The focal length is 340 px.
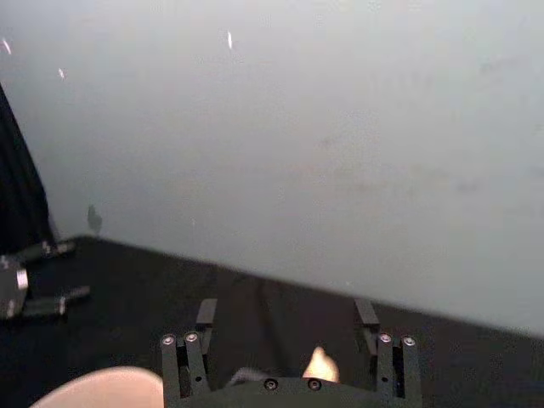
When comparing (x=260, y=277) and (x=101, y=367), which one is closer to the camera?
(x=101, y=367)

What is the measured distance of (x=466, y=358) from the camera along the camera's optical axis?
1.129ft

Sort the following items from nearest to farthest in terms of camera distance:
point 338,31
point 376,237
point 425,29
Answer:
point 425,29 < point 338,31 < point 376,237

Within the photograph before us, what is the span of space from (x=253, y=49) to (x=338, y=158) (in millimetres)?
180

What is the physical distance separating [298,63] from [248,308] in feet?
1.086

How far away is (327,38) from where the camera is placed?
382 mm

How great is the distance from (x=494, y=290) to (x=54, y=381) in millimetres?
515

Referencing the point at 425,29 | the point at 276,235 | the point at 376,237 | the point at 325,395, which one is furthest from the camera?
the point at 276,235

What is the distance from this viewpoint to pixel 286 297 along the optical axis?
480mm

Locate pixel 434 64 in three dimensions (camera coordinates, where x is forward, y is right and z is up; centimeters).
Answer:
(33.6, 16.7, 14.2)

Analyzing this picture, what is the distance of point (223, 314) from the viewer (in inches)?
18.17

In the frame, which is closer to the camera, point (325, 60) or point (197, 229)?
point (325, 60)

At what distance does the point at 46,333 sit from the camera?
1.543 feet

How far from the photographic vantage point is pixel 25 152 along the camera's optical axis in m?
0.842

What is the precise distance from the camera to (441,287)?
0.409 m

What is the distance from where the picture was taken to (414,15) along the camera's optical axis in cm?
33.2

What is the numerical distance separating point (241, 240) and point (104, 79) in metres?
0.389

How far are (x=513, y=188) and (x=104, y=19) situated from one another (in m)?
0.641

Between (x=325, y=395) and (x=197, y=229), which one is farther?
(x=197, y=229)

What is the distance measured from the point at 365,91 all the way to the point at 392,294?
0.265 m

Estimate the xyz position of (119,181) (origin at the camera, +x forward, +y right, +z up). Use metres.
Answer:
(0.688, -0.310, 0.047)

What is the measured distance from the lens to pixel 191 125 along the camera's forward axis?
534 mm

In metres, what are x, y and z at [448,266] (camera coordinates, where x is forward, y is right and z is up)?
(0.396, 0.212, -0.074)
